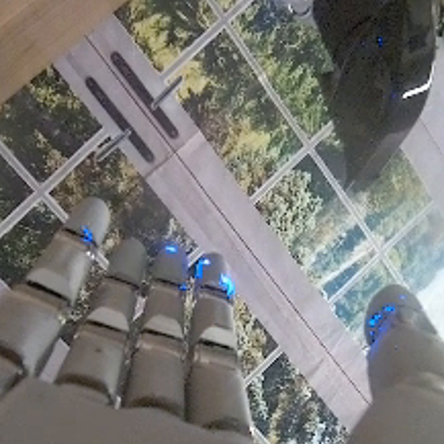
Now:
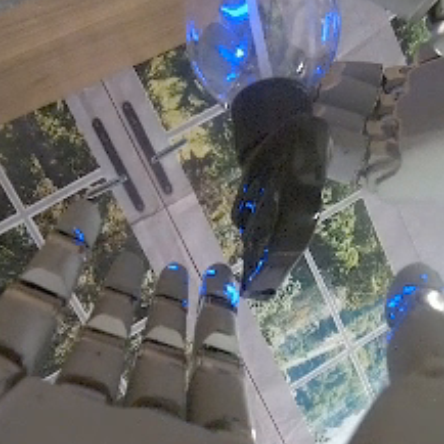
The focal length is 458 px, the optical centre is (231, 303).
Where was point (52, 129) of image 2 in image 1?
[48, 99]
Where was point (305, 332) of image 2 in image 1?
[334, 246]
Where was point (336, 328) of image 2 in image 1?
[364, 235]
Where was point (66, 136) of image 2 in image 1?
[63, 102]
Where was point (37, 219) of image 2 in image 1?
[55, 194]
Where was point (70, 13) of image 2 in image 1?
out of view
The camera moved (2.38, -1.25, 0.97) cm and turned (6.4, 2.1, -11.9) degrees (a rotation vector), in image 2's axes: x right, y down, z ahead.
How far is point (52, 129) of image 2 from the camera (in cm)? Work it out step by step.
Match in image 1: (48, 99)
Lens distortion: small, but non-square pixels can throw off triangulation
Depth: about 59.5 cm
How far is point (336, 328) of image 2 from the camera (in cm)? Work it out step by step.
Match in image 1: (364, 235)
Lens distortion: small, but non-square pixels can throw off triangulation
Depth: about 71.6 cm
